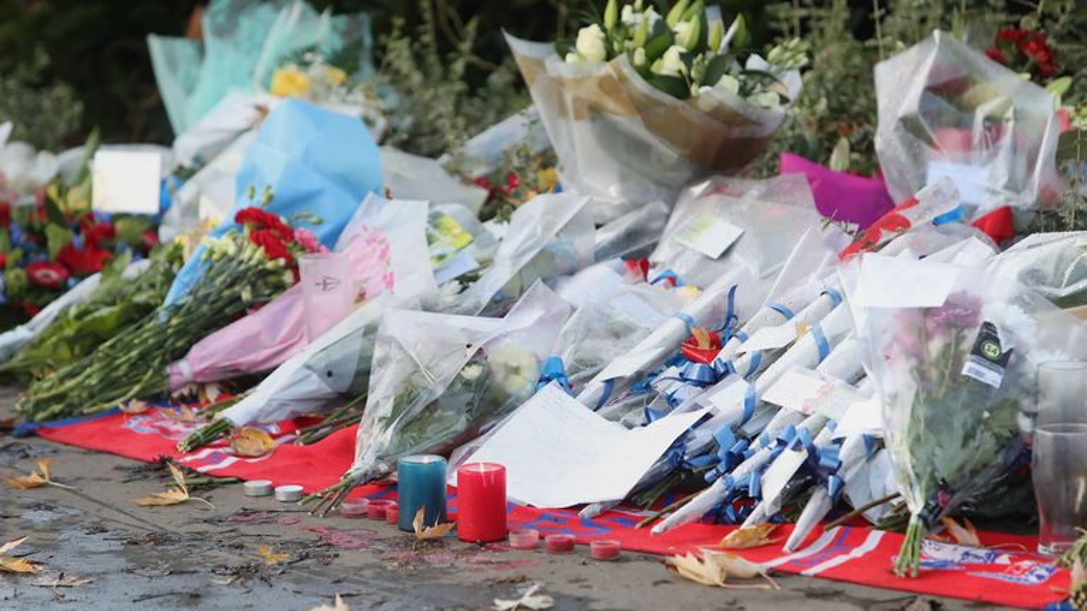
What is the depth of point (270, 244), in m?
8.680
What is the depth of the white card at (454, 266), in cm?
821.1
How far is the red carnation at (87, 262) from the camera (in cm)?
1032.0
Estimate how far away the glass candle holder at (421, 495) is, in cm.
605.5
